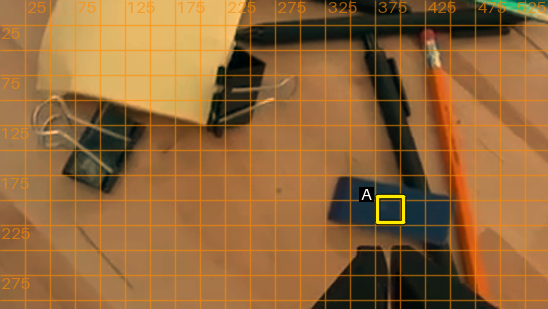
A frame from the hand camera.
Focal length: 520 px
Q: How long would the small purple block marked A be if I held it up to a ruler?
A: Approx. 51 mm.
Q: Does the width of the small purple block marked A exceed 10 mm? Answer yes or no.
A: Yes.
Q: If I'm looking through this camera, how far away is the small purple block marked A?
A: Approx. 215 mm.
